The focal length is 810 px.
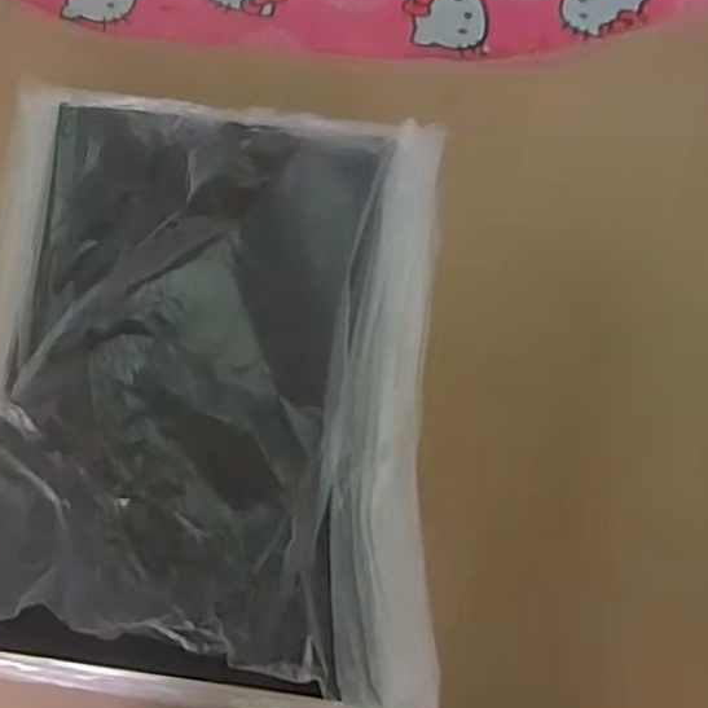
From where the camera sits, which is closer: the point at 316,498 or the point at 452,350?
the point at 316,498

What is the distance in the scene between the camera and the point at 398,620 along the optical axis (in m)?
0.485

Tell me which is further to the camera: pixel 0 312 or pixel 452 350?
pixel 452 350

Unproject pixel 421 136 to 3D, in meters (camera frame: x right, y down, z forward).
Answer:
(0.045, -0.158, 0.604)

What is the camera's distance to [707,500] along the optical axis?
19.76 inches

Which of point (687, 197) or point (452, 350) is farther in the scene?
point (452, 350)

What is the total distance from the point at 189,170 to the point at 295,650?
1.048 feet

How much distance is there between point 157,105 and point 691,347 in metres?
0.389

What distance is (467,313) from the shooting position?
0.620 m

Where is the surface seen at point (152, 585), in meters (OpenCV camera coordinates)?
(-0.120, 0.136, 0.469)

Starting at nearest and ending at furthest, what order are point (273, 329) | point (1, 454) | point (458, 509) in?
point (1, 454), point (273, 329), point (458, 509)

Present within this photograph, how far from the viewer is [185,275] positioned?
0.549 m

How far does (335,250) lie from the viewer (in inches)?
21.51

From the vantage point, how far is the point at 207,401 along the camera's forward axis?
51.8 cm

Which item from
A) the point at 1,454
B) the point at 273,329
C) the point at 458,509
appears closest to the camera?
the point at 1,454

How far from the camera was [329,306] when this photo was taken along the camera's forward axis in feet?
1.780

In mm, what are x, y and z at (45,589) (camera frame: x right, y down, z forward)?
(-164, 126, 415)

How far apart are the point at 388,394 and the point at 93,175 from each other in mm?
258

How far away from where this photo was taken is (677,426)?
0.525 meters

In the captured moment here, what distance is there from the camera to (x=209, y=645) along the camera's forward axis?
455mm

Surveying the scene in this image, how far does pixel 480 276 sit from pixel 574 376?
0.317 ft

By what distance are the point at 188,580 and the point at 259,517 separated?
56 millimetres

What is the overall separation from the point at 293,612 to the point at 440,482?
18.0cm
